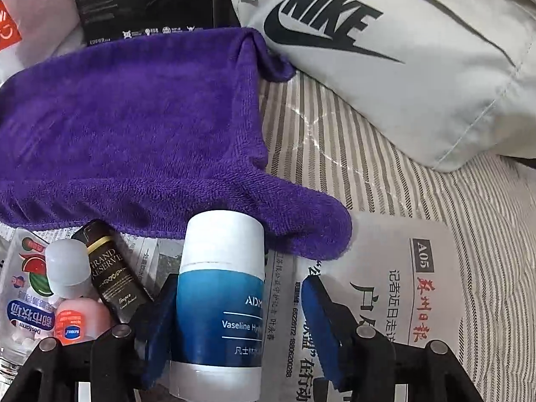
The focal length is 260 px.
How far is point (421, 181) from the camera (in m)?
0.164
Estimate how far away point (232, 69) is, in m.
0.210
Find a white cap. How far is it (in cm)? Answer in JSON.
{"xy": [225, 240], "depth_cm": 10.0}
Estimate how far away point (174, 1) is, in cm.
23.5
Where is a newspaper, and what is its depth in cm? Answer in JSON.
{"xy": [396, 277], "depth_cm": 11.9}
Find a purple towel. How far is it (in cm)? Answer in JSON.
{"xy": [142, 135], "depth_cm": 17.4}
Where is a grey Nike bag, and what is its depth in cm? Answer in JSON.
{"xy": [429, 38], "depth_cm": 10.5}
